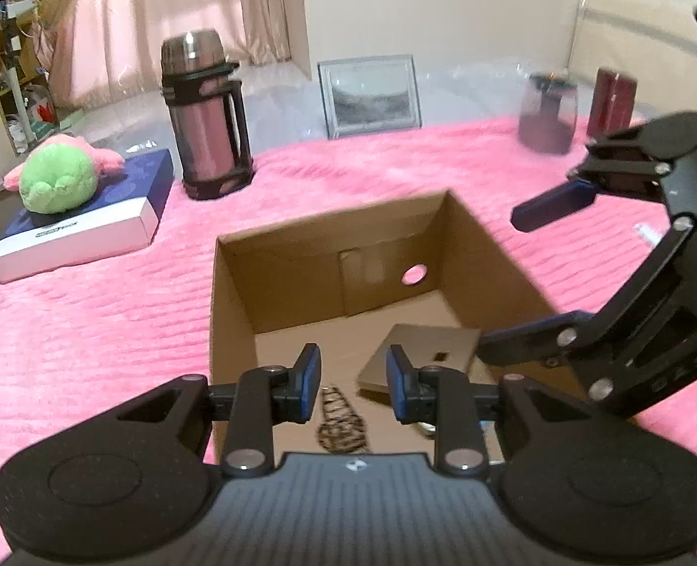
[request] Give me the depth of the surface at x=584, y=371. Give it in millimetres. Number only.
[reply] 107
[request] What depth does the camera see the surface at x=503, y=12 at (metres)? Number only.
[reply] 1.119
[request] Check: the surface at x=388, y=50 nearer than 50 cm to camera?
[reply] No.
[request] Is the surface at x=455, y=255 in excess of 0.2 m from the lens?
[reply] Yes.
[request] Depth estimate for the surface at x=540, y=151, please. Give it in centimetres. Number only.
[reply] 64.1
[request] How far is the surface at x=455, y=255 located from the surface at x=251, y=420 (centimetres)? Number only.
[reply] 29.4
